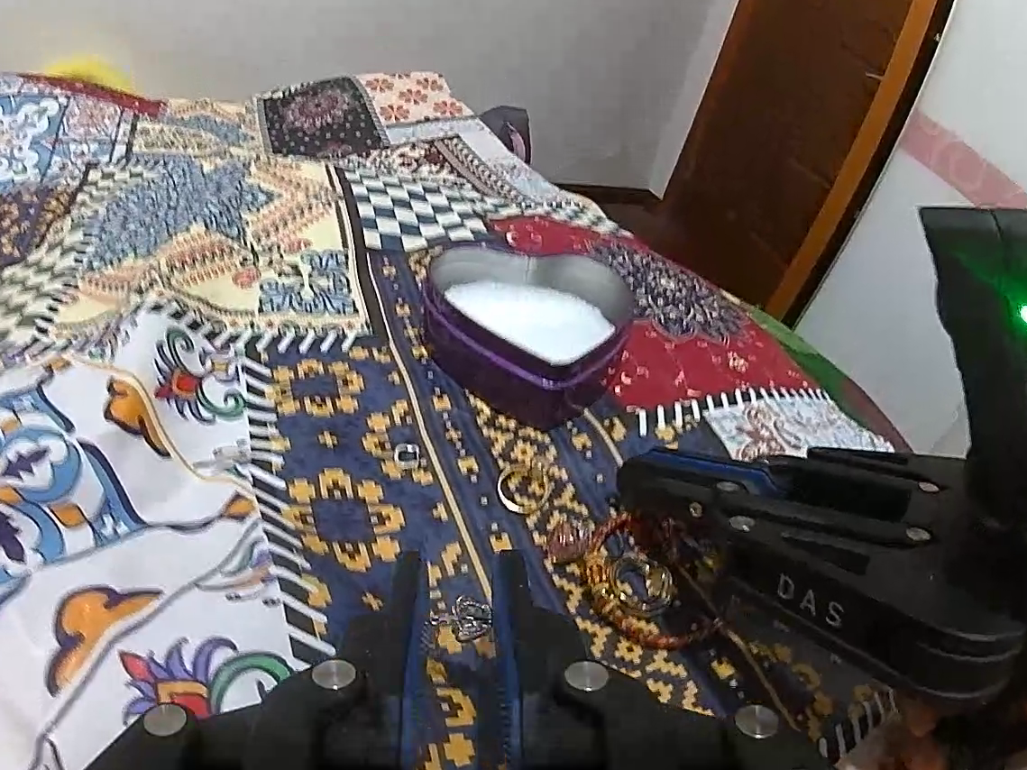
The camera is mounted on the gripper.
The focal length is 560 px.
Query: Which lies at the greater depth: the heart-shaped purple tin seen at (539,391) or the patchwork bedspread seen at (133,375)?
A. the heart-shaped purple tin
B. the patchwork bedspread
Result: A
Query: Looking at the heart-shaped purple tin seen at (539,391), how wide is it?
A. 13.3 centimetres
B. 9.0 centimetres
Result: B
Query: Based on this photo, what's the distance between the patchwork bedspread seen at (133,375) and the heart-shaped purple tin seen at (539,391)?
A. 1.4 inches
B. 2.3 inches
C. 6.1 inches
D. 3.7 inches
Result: C
